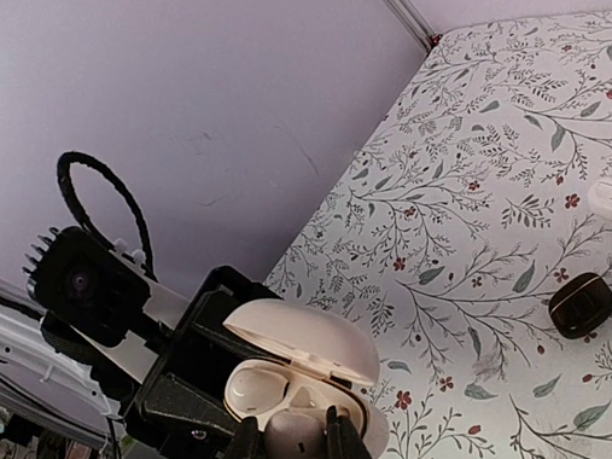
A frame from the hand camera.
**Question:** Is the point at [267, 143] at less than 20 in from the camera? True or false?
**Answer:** false

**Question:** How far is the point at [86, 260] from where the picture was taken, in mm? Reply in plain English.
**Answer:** From the viewpoint of this photo, the point at [86, 260] is 152 mm away.

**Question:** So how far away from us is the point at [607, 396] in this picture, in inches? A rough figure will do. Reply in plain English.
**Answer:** The point at [607, 396] sits 9 in from the camera.

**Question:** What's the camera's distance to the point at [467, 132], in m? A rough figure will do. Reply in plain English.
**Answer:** The point at [467, 132] is at a depth of 0.51 m.

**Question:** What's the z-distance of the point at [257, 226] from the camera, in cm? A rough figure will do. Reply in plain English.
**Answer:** The point at [257, 226] appears at a camera distance of 72 cm.

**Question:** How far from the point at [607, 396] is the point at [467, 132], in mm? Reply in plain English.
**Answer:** The distance from the point at [467, 132] to the point at [607, 396] is 375 mm.

